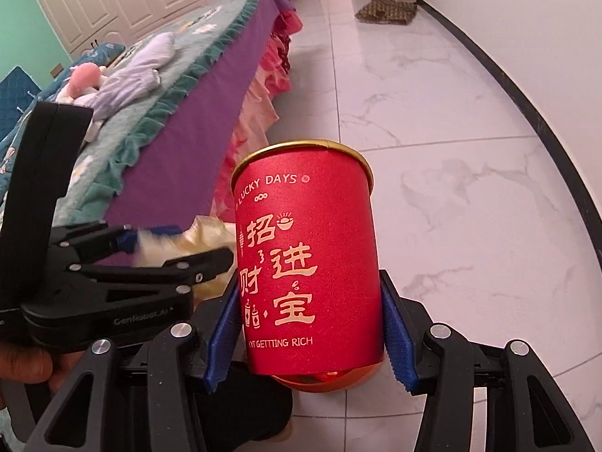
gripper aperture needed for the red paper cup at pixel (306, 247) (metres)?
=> roughly 0.052 metres
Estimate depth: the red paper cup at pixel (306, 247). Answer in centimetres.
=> roughly 9.0 centimetres
